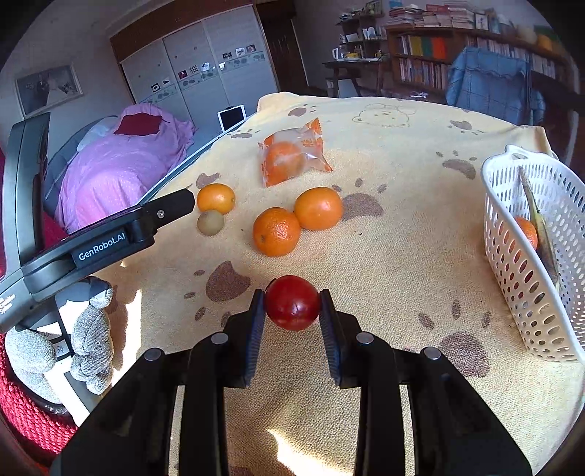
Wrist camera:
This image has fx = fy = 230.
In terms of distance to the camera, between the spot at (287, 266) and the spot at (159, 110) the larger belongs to the spot at (159, 110).
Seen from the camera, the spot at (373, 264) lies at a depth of 0.166 meters.
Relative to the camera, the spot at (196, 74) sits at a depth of 2.653 meters.
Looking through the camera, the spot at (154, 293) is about 0.198 meters away.
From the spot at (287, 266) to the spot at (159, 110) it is 2.512 meters.
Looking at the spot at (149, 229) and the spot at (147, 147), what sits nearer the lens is the spot at (149, 229).
